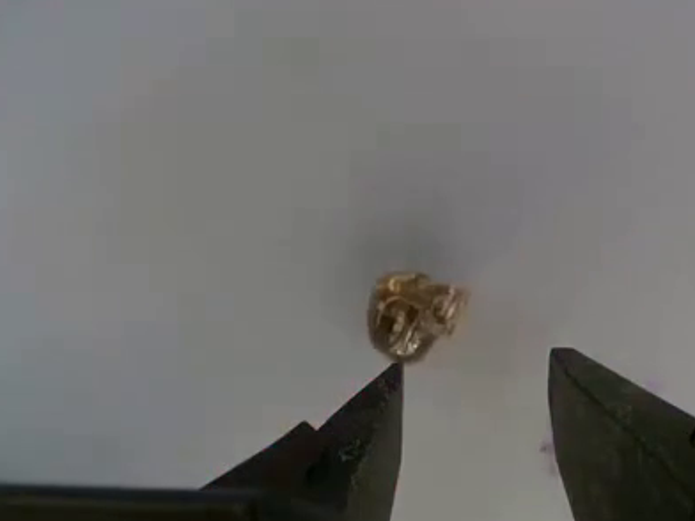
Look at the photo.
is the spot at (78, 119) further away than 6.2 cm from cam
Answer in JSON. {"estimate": true}
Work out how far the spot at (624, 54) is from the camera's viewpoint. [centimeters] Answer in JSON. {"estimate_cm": 12.1}
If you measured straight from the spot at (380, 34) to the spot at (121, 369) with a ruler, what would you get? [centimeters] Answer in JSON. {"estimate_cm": 10.4}
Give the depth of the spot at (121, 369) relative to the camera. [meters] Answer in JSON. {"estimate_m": 0.152}
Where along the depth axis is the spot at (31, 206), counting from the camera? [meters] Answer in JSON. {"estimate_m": 0.140}
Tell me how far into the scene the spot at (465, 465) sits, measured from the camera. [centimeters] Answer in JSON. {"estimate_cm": 15.7}
